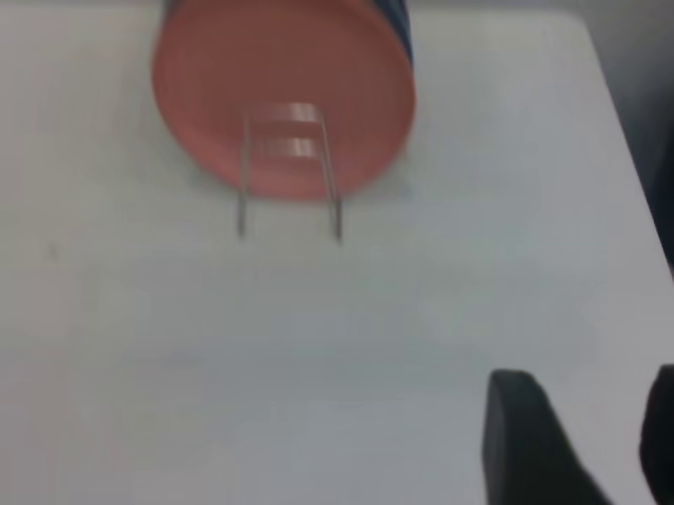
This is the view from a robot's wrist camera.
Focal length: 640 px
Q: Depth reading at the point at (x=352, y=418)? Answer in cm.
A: 47 cm
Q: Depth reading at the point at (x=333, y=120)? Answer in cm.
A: 54 cm
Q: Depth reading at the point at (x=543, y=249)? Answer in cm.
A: 55 cm
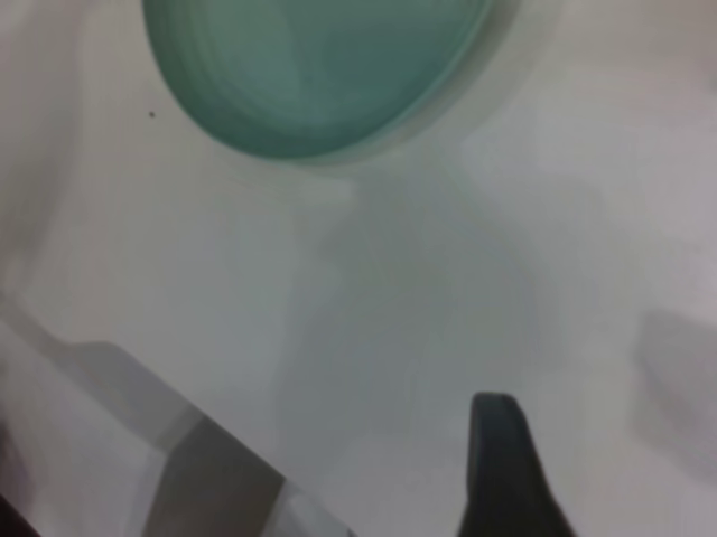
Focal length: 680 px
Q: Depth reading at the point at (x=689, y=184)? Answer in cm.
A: 25 cm
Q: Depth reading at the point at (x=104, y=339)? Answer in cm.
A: 41 cm
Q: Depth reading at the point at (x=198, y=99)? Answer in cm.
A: 35 cm
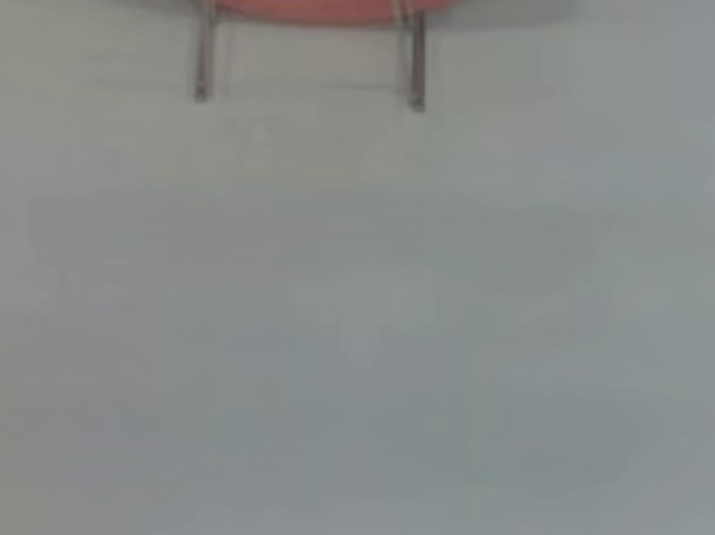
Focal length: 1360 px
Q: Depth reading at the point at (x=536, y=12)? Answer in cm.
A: 56 cm
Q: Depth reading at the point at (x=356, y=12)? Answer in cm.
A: 55 cm
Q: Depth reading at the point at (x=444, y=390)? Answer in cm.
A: 47 cm
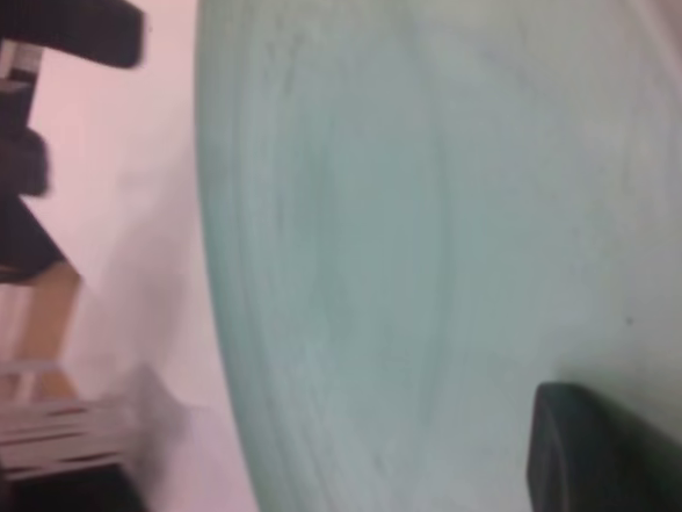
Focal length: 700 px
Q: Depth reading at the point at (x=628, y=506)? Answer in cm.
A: 9 cm
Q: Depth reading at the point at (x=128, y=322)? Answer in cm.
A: 57 cm
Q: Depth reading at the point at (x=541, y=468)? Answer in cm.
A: 12 cm
